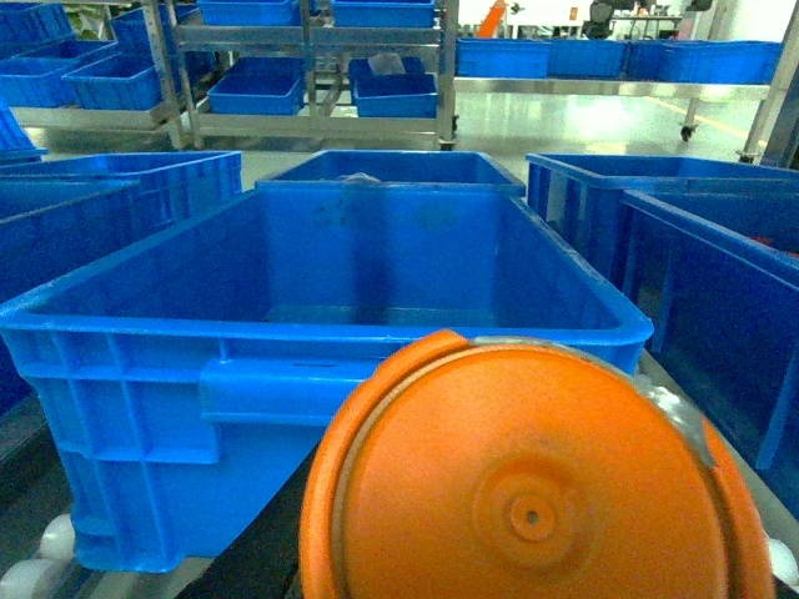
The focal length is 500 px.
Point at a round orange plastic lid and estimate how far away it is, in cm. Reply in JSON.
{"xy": [501, 468], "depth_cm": 7.1}
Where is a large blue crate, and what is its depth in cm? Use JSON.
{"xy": [192, 361], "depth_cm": 23.8}
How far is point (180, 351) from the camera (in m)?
0.236
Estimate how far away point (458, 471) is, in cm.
7.1
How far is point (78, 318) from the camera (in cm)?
23.3
